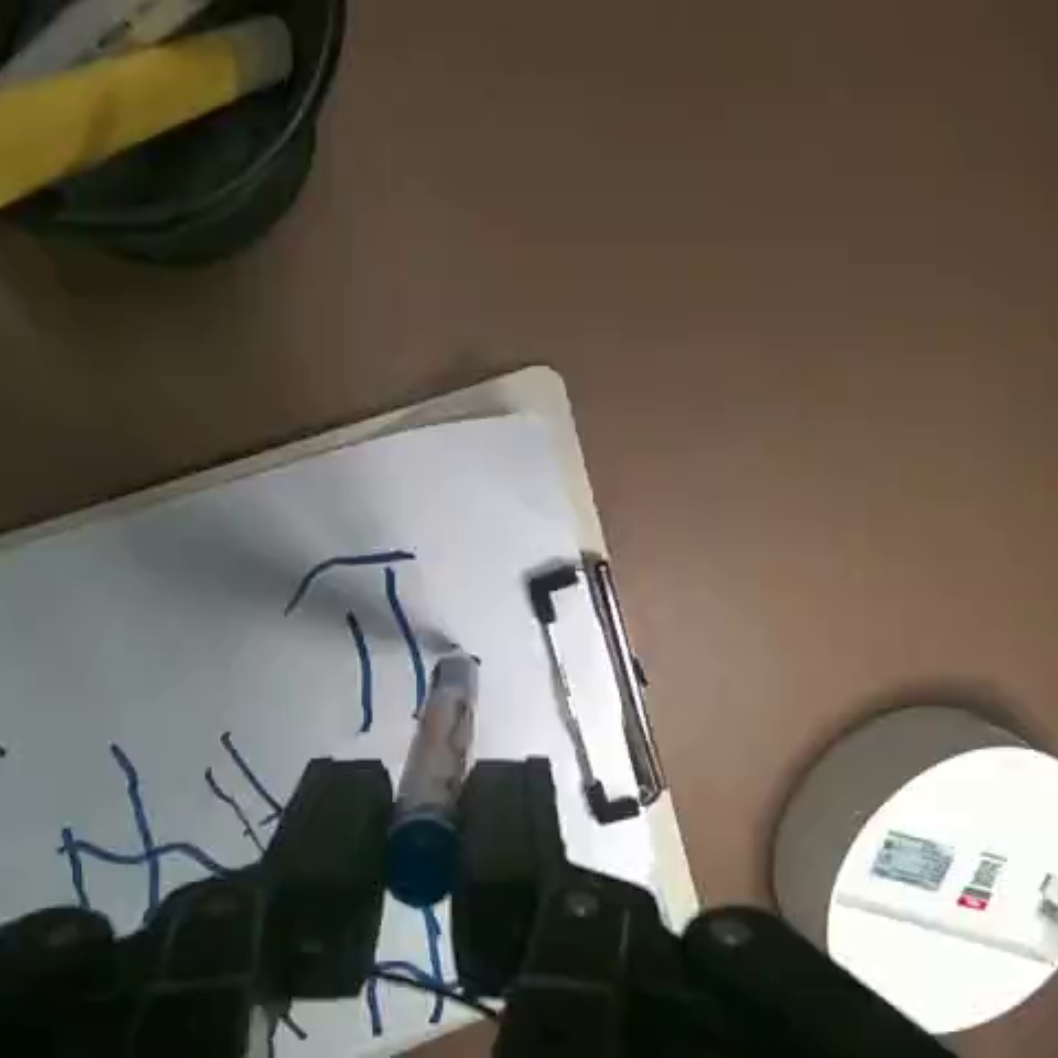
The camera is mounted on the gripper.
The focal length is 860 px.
[INFO] width of the clip in scene: 0.03 meters
[INFO] the yellow marker camera range: 0.15 meters
[INFO] the clip z distance from camera: 0.29 meters
